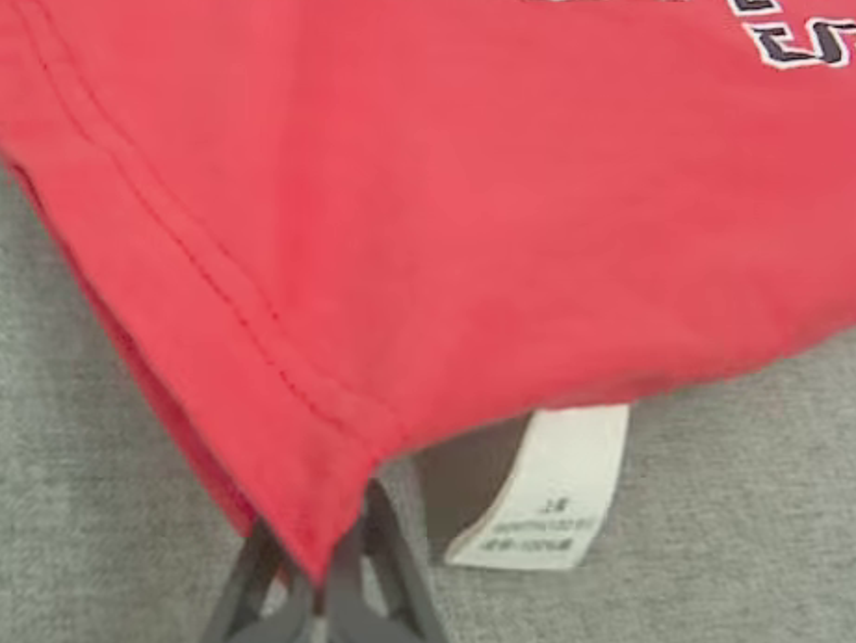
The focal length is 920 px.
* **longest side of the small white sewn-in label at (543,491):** 3.1cm
